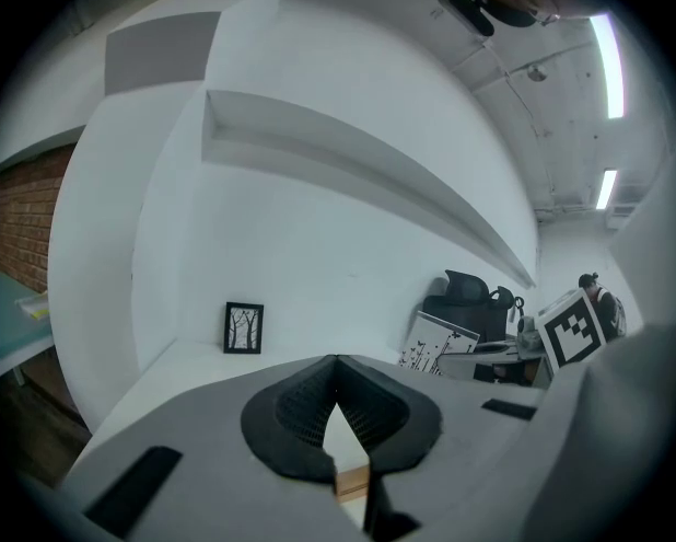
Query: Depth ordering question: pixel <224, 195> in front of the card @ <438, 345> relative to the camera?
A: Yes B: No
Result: B
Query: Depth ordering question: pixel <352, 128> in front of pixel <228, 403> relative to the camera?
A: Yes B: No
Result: B
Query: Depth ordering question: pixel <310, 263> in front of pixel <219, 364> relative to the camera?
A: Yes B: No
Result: B
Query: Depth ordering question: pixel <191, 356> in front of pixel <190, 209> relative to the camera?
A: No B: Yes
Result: B
